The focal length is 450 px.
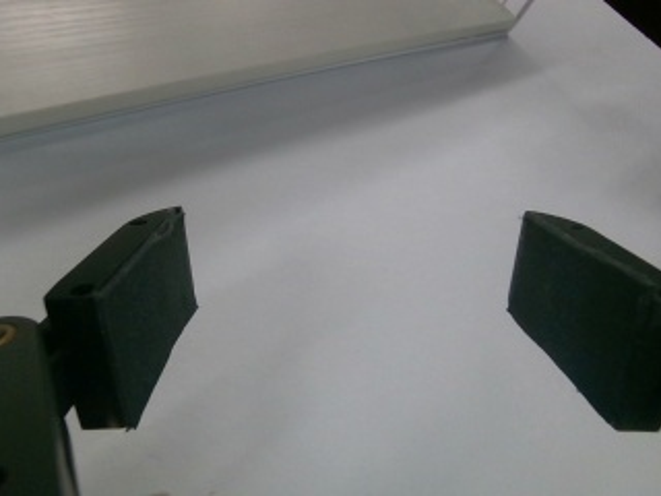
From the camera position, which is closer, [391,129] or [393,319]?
[393,319]

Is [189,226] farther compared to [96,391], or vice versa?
[189,226]

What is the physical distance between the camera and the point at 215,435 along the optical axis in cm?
14.7

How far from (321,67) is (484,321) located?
0.553ft

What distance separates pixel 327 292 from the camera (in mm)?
192

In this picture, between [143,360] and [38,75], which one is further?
[38,75]

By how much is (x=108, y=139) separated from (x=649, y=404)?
0.674ft

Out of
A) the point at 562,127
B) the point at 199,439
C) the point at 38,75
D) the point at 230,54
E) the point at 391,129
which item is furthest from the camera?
the point at 562,127

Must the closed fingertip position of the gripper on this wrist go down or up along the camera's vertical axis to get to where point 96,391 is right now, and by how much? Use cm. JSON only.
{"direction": "down", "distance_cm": 2.9}

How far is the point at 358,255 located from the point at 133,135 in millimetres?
115

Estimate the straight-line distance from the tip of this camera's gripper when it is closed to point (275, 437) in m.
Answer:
0.086

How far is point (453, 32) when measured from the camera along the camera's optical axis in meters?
0.324

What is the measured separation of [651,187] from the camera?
1.088 ft

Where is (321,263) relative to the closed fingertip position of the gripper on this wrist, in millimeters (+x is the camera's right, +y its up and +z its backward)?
(-7, -11, -91)

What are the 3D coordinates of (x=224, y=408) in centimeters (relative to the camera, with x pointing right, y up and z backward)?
(-3.7, -5.5, -15.3)

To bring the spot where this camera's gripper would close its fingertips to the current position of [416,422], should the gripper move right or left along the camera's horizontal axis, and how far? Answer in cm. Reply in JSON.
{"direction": "right", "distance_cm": 3.0}

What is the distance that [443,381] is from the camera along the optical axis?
0.188 metres

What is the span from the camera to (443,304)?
0.686 ft

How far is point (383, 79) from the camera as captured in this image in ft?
0.944

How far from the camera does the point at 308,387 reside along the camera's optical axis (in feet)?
0.547

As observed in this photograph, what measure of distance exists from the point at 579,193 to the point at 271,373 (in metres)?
0.241

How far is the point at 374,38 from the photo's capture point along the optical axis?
0.282 metres

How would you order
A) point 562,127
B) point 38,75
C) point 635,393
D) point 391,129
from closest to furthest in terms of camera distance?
point 635,393 < point 38,75 < point 391,129 < point 562,127

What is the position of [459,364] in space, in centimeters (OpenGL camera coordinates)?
(5.6, -5.1, -19.5)

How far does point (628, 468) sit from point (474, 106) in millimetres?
225

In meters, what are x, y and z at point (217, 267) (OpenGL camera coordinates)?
(-0.046, -0.008, -0.180)

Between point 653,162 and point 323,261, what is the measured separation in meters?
0.307
